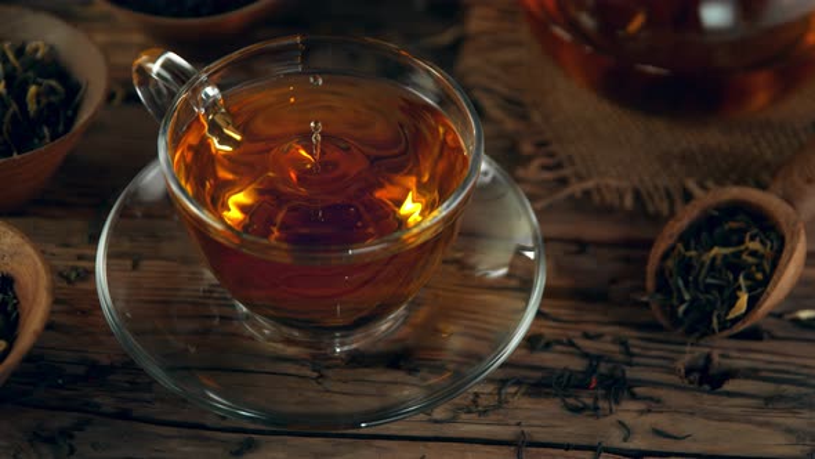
Can you measure the glass saucer at (321, 383) to the glass teacup at (317, 177)? Report lengths in centimeters. Leave out the unit.
Answer: 6.3
Is the clear glass cup handle at (160, 79) in excess of 69 cm from the lens?
Answer: No.
What's the range from the camera to the glass saucer at (321, 383)? Report lengths in centimeters. Leave out the unit.
Answer: 43.4
